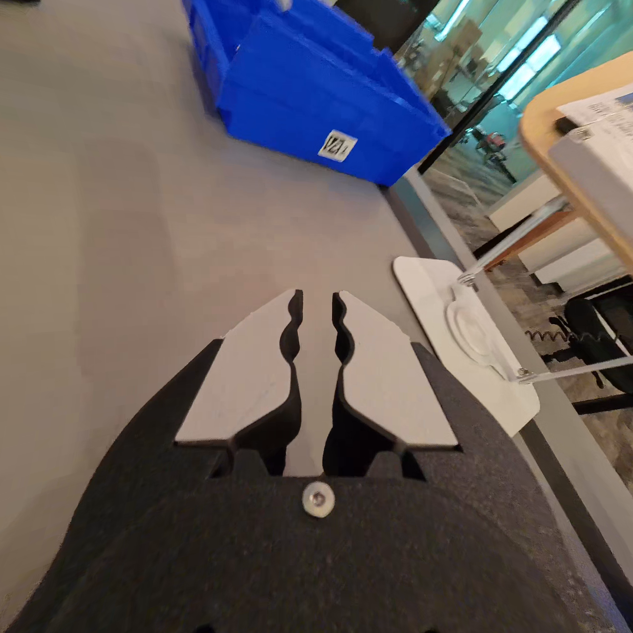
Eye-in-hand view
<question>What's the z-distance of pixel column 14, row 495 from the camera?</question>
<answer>Estimated at 4.0 inches.</answer>
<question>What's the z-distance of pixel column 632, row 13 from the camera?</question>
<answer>Estimated at 144.1 inches.</answer>
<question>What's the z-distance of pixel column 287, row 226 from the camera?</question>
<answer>Estimated at 10.2 inches.</answer>
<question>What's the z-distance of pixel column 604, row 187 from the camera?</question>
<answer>Estimated at 7.7 inches.</answer>
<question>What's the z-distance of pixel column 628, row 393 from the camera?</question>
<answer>Estimated at 50.6 inches.</answer>
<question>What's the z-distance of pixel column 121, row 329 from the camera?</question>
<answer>Estimated at 5.7 inches.</answer>
